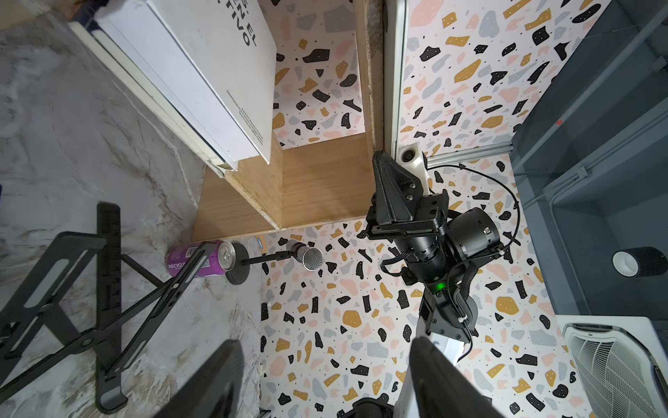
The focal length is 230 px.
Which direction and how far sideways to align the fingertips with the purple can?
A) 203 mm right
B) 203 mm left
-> B
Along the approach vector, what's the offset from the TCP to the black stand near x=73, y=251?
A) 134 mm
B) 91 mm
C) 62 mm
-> B
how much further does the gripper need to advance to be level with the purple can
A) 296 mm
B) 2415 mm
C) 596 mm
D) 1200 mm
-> A
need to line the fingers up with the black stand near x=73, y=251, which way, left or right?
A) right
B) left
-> B
